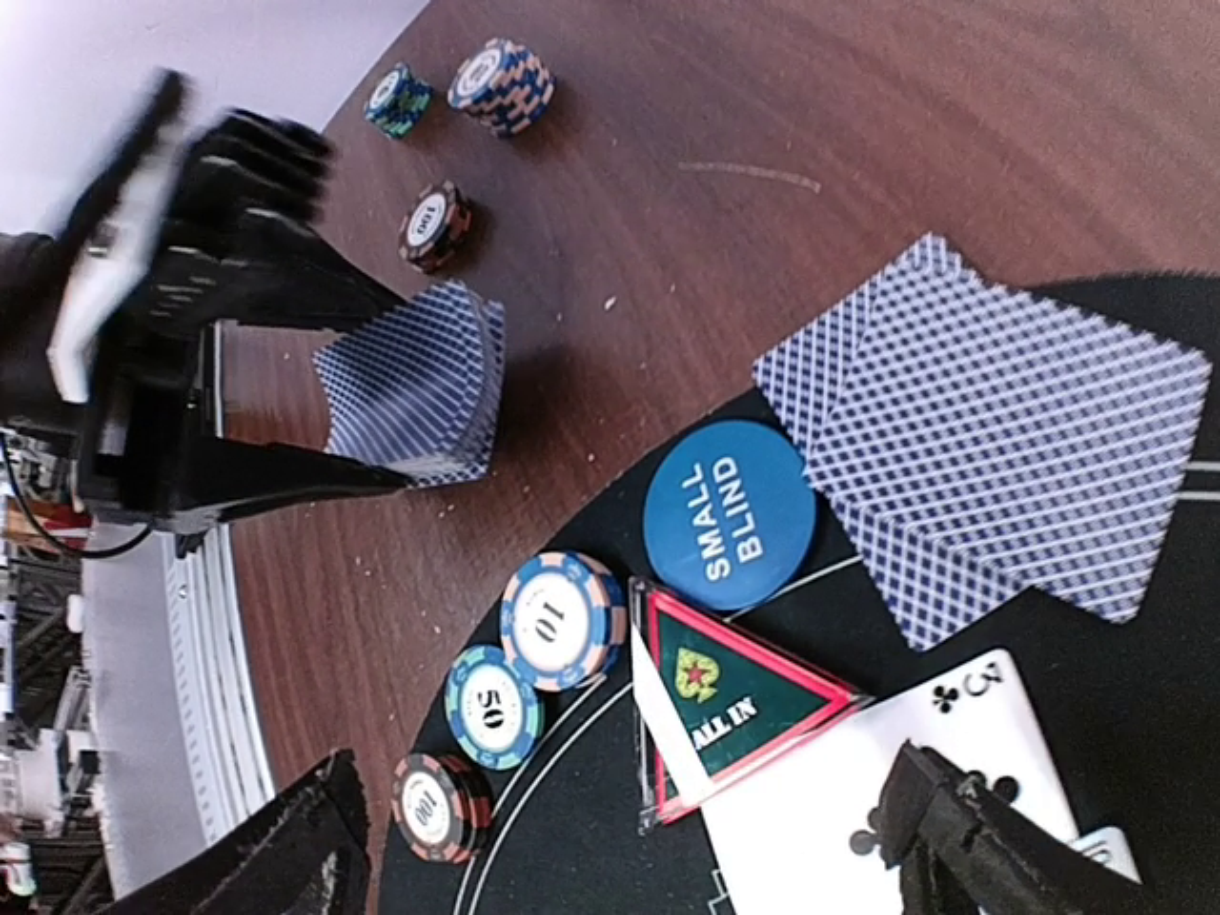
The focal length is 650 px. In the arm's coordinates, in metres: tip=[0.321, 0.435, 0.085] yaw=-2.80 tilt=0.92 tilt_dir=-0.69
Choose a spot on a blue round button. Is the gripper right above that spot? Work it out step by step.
Blue round button: at (731, 506)
Spot straight below the gripper: (773, 751)
Gap right in the image ≈ -0.007 m
Gap up in the image ≈ 0.062 m
Image right, in the arm's axes = (cos(yaw), sin(yaw)) = (cos(-2.80), sin(-2.80)) = (-0.942, -0.335)
Image up, in the arm's axes = (-sin(yaw), cos(yaw)) = (0.335, -0.942)
Move = gap right * image right + gap up * image up = -0.007 * (-0.942, -0.335) + 0.062 * (0.335, -0.942) = (0.027, -0.056) m
Goal = tip + move = (0.321, 0.435) + (0.027, -0.056) = (0.348, 0.379) m
Distance to move = sqrt(0.027^2 + (-0.056)^2) = 0.062 m
Lined up (within 0.02 m)? 0.062 >= 0.02, so no
